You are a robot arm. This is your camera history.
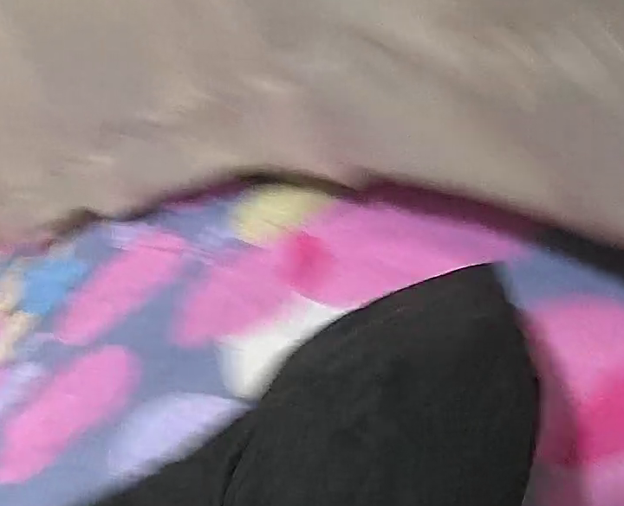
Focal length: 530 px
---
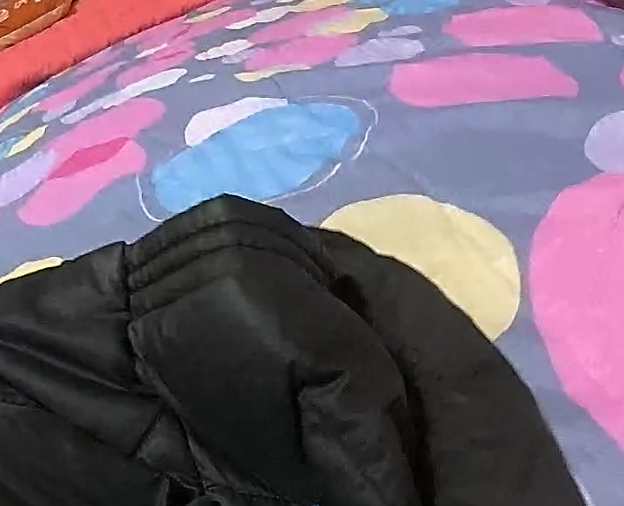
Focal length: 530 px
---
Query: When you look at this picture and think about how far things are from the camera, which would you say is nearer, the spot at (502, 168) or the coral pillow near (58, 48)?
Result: The spot at (502, 168)
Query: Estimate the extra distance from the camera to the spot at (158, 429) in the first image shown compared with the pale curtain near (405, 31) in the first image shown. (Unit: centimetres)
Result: 5.2 cm
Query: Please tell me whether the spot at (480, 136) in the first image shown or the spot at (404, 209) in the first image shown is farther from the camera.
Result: The spot at (404, 209) in the first image shown
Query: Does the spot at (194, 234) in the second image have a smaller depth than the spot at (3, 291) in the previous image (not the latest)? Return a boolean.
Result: True
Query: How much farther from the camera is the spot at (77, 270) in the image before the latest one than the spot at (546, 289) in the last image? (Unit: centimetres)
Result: 42.6 cm
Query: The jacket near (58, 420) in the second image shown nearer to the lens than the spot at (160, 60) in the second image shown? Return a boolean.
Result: True
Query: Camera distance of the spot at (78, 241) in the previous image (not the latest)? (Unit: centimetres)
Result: 69.5 cm
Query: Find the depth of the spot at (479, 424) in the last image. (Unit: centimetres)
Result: 13.3 cm
